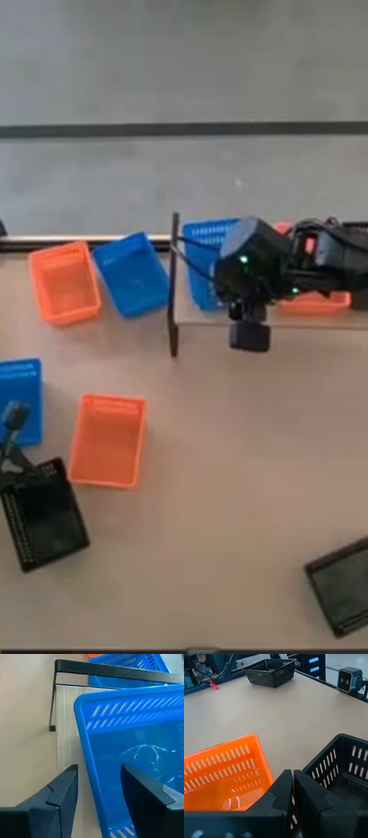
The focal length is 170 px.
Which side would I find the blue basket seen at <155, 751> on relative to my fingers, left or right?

My answer: right.

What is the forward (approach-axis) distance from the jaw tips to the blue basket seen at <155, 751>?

Approx. 3.1 inches.

